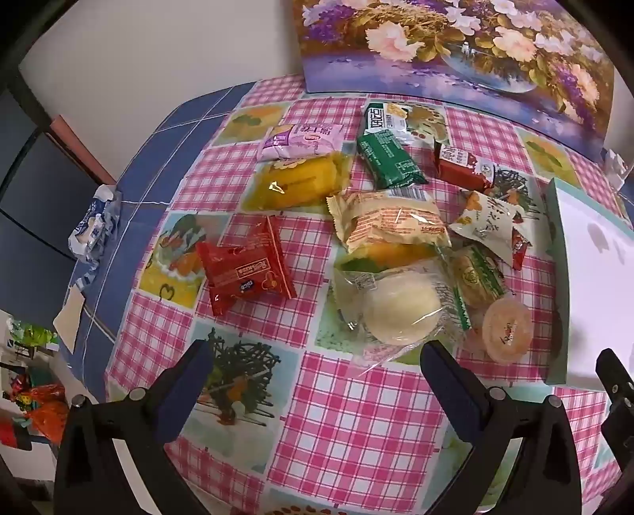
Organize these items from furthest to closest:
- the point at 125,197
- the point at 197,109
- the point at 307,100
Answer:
the point at 197,109, the point at 125,197, the point at 307,100

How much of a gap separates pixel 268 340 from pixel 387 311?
10.7 centimetres

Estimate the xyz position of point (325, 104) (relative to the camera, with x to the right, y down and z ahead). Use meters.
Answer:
(0.016, -0.271, 0.325)

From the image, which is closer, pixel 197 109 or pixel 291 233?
pixel 291 233

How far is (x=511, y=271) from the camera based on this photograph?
17.8 centimetres

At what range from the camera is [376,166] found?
0.224 meters

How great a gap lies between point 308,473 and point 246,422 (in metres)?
0.071

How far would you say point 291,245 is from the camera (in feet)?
0.779

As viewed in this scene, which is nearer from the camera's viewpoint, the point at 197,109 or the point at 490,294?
the point at 490,294

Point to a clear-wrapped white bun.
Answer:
(400,309)

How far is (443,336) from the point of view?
6.79 inches

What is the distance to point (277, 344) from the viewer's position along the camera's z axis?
20.3 centimetres

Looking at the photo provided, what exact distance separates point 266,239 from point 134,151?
106.6 cm

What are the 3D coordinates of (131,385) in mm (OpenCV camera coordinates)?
(-228, 139, 212)

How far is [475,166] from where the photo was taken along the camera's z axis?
20.0cm

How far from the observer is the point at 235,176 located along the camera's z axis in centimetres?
29.8

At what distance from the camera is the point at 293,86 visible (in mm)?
382

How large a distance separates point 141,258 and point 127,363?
0.150 metres
